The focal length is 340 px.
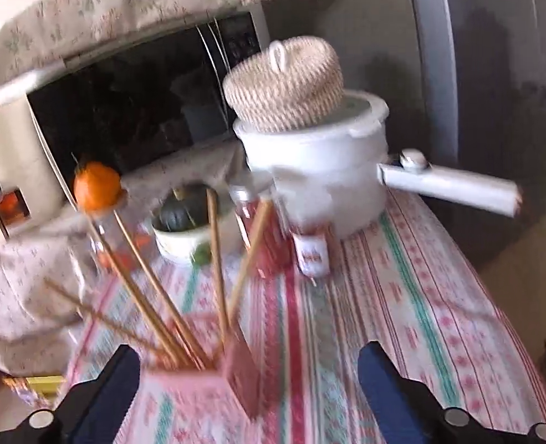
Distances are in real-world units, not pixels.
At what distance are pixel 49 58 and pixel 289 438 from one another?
2.094 ft

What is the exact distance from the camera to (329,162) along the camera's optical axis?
447mm

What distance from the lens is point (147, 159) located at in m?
0.629

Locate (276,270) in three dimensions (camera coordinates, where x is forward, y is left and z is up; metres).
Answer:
(0.485, -0.006, -0.068)

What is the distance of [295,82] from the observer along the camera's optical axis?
39.8cm

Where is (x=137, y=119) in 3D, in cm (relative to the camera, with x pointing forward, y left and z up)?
(58.7, 24.9, 19.8)

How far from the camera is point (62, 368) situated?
694 mm

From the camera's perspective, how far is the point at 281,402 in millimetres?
324

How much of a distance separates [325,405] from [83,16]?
673mm

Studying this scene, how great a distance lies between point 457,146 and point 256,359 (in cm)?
47.8

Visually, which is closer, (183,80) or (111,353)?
(111,353)

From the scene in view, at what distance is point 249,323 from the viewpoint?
42.6 centimetres

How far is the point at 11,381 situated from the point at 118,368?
86.8 centimetres

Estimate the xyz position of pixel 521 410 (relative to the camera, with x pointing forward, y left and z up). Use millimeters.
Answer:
(234, -255, -175)

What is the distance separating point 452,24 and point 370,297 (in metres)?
0.443

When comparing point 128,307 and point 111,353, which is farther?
point 128,307

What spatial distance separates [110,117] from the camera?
1.835 ft

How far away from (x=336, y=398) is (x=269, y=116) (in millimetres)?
345

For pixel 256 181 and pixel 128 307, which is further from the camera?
pixel 128 307

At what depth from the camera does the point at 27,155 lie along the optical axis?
57.8 centimetres

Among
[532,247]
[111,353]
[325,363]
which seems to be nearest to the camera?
[325,363]

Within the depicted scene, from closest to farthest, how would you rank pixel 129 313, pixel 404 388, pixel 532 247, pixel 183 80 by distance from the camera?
pixel 404 388, pixel 129 313, pixel 183 80, pixel 532 247

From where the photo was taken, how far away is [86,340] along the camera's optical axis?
441mm
